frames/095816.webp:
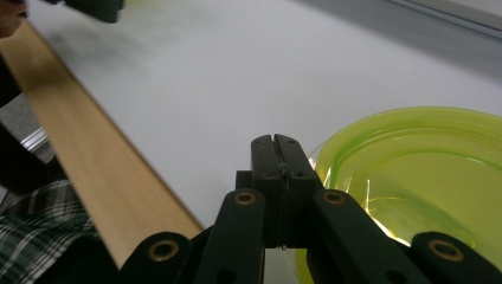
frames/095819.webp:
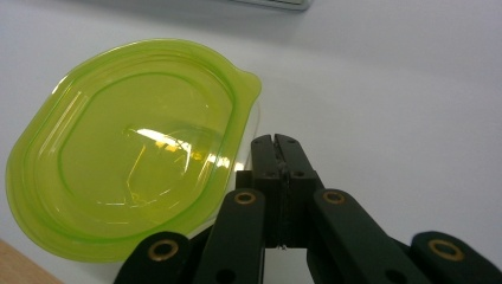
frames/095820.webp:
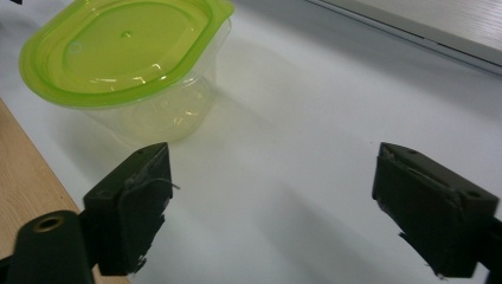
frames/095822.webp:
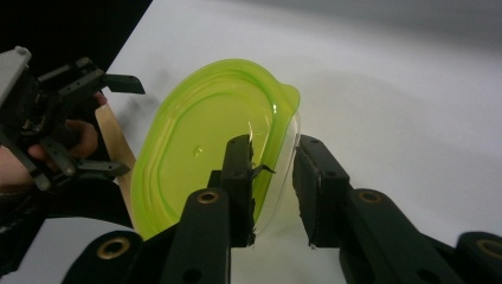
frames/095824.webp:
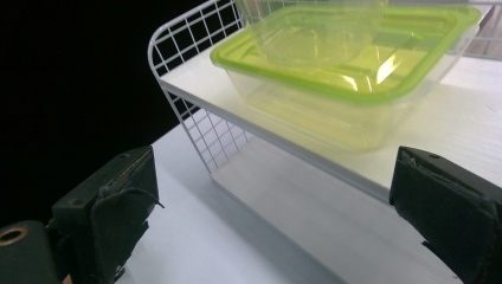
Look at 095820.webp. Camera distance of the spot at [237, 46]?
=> 8.6 inches
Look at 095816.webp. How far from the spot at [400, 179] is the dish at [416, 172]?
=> 0.4 inches
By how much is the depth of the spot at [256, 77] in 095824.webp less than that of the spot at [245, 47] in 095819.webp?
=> 1.7 inches
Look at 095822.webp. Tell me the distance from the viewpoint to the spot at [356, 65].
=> 6.4 inches
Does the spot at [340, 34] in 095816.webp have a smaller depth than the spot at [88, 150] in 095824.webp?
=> Yes
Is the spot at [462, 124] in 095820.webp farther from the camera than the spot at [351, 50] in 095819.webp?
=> No
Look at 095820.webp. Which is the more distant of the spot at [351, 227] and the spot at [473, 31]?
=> The spot at [473, 31]
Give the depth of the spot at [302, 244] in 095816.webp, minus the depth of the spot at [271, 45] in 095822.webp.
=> -5.5 inches
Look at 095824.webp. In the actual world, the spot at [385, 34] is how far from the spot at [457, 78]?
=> 2.5 inches
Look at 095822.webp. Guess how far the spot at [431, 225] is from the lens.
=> 4.5 inches
